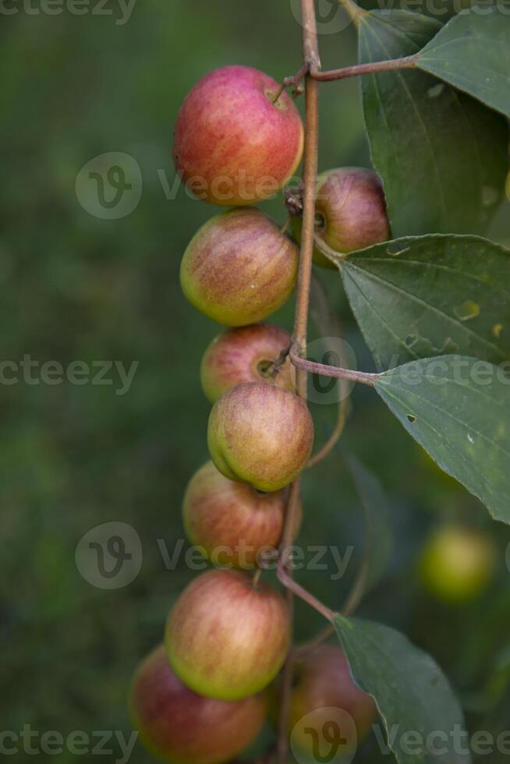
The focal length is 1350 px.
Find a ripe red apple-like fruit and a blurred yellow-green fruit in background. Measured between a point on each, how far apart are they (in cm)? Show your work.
Ripe red apple-like fruit: pixel (237, 138), depth ~ 30.2 cm
Blurred yellow-green fruit in background: pixel (457, 563), depth ~ 48.5 cm
Offset in the image plane ~ 14.2 cm
Depth offset = 48.5 - 30.2 = 18.3 cm
Straight-line distance = sqrt(offset in the image plane**2 + depth offset**2) = sqrt(14.2**2 + 18.3**2) = 23.2 cm
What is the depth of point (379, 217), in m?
0.321
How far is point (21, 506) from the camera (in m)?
0.505
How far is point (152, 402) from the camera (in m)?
0.573
